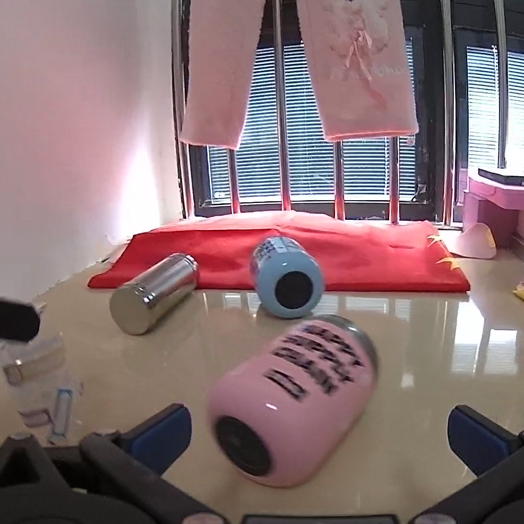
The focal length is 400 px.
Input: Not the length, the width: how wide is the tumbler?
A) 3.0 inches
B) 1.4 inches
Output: A
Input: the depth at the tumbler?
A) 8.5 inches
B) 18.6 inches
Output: A
